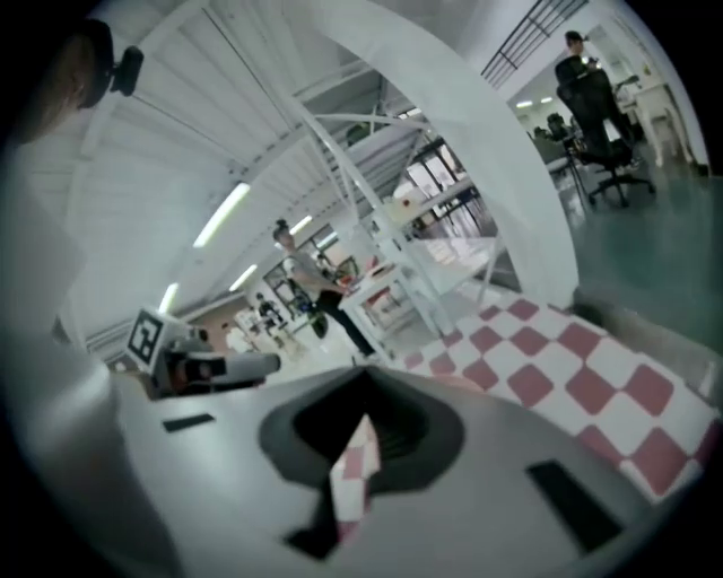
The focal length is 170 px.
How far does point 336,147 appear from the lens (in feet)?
2.05

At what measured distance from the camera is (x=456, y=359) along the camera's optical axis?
0.39 m

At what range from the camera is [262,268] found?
4922 millimetres

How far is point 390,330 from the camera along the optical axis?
6.950 feet

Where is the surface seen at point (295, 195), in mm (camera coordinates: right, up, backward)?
(-1607, 1990, -3392)

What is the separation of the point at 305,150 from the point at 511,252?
3092 mm

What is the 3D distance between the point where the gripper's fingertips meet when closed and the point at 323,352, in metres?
3.02

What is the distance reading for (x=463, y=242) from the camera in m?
1.24

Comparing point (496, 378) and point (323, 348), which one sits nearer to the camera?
point (496, 378)

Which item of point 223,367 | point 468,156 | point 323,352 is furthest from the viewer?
point 323,352

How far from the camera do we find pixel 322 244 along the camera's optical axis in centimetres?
527.7

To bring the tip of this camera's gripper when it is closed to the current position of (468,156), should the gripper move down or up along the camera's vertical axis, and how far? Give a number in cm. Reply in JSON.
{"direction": "up", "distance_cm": 58.5}

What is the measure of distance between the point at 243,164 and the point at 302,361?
3.37m

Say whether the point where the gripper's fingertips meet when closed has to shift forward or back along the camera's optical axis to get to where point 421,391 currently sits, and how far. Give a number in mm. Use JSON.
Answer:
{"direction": "back", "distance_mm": 38}

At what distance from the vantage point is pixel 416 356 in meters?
0.51

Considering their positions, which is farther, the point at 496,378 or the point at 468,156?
the point at 468,156

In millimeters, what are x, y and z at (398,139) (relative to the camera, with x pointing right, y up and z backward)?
(181, 832, -788)

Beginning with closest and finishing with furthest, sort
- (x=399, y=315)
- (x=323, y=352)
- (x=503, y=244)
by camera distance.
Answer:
(x=503, y=244), (x=399, y=315), (x=323, y=352)

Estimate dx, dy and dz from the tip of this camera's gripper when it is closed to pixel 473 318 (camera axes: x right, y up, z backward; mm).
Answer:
(342, -57, -365)

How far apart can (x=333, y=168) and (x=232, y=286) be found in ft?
15.51

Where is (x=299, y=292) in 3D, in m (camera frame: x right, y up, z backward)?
(-0.651, -0.088, -1.579)

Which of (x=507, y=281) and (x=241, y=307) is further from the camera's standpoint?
(x=241, y=307)

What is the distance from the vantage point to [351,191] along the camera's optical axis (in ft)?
3.75

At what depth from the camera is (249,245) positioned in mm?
3860

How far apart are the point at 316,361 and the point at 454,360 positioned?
8.790ft

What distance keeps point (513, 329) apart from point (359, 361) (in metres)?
1.82

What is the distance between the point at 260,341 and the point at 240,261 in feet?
9.50
